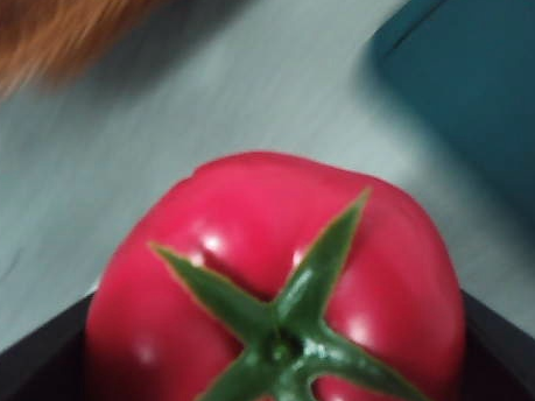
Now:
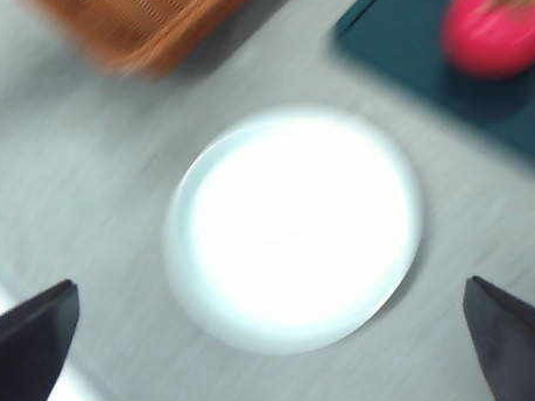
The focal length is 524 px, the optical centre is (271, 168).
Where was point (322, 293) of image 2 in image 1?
out of view
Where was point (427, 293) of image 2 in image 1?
out of view
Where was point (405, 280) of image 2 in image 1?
out of view
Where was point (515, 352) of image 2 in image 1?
on the gripper
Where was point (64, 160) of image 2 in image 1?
out of view
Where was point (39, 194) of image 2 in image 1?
out of view
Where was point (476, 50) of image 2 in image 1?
out of view
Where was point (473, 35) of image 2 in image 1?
out of view
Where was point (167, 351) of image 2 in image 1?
out of view
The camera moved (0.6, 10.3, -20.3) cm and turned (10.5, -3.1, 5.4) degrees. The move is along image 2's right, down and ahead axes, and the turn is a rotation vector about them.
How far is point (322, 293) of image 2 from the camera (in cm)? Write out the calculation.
Same point in image 1: out of view, so can't triangulate
Depth by eye ≈ 37.7 cm
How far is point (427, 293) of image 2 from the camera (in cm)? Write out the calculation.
Same point in image 1: out of view, so can't triangulate
Depth by eye ≈ 36.6 cm
